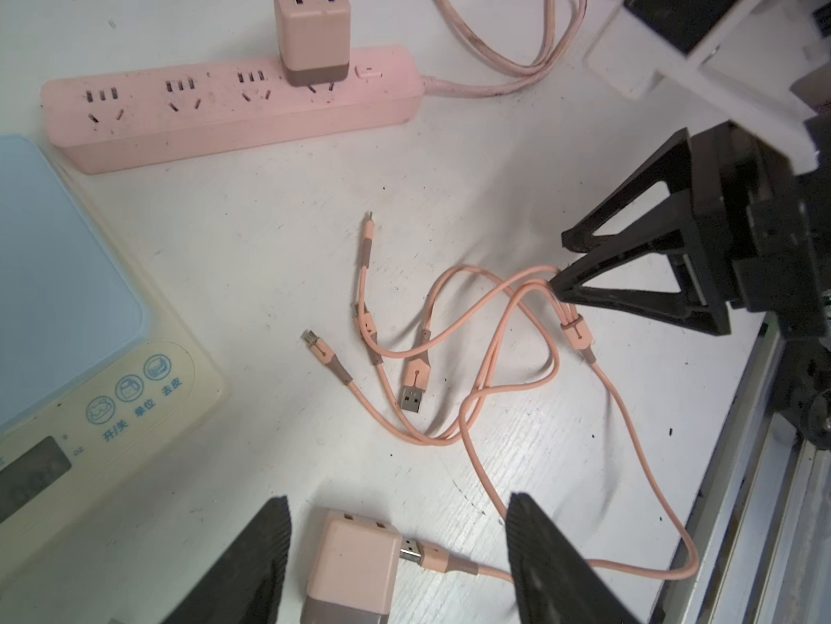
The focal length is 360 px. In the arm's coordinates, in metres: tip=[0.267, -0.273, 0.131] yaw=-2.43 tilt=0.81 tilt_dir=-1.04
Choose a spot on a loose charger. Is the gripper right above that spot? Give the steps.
Loose charger: at (351, 565)
Where the gripper would land: (366, 474)
Offset right in the picture ≈ -0.009 m
Offset up in the picture ≈ -0.036 m
Picture right, in the arm's axes = (cos(yaw), sin(yaw)) = (cos(-2.43), sin(-2.43)) = (-0.757, -0.653)
Picture up, in the arm's axes = (-sin(yaw), cos(yaw)) = (0.653, -0.757)
Move = offset right × picture right + offset up × picture up = -0.009 × (-0.757, -0.653) + (-0.036) × (0.653, -0.757) = (-0.017, 0.033) m
Goal = tip + move = (0.267, -0.273) + (-0.017, 0.033) = (0.250, -0.240) m
Distance to move = √((-0.017)² + 0.033²) = 0.037 m
Lined up (within 0.02 m)? 0.037 ≥ 0.02, so no
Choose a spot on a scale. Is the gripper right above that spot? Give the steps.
Scale: at (11, 307)
Where the gripper would land: (366, 474)
Offset right in the picture ≈ -0.168 m
Offset up in the picture ≈ 0.073 m
Picture right, in the arm's axes = (cos(yaw), sin(yaw)) = (cos(-2.43), sin(-2.43)) = (-0.757, -0.653)
Picture up, in the arm's axes = (-sin(yaw), cos(yaw)) = (0.653, -0.757)
Move = offset right × picture right + offset up × picture up = -0.168 × (-0.757, -0.653) + 0.073 × (0.653, -0.757) = (0.175, 0.054) m
Goal = tip + move = (0.267, -0.273) + (0.175, 0.054) = (0.442, -0.219) m
Distance to move = √(0.175² + 0.054²) = 0.183 m
Lined up (within 0.02 m)? 0.183 ≥ 0.02, so no
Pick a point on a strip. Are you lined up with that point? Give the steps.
Strip: at (230, 109)
Where the gripper would land: (366, 474)
Offset right in the picture ≈ -0.092 m
Offset up in the picture ≈ 0.201 m
Picture right, in the arm's axes = (cos(yaw), sin(yaw)) = (cos(-2.43), sin(-2.43)) = (-0.757, -0.653)
Picture up, in the arm's axes = (-sin(yaw), cos(yaw)) = (0.653, -0.757)
Move = offset right × picture right + offset up × picture up = -0.092 × (-0.757, -0.653) + 0.201 × (0.653, -0.757) = (0.201, -0.092) m
Goal = tip + move = (0.267, -0.273) + (0.201, -0.092) = (0.468, -0.365) m
Distance to move = √(0.201² + (-0.092)²) = 0.221 m
Lined up (within 0.02 m)? 0.221 ≥ 0.02, so no
